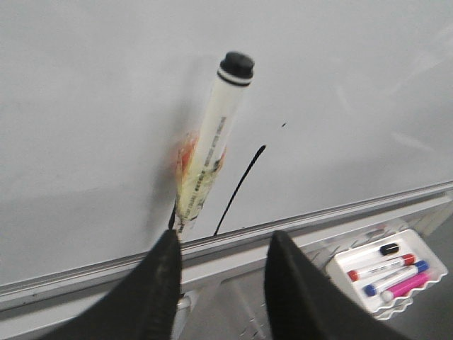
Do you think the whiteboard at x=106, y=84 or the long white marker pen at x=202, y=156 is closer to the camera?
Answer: the whiteboard
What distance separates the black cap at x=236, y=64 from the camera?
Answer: 0.147 metres
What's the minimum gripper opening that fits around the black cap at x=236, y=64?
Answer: 0.013 metres
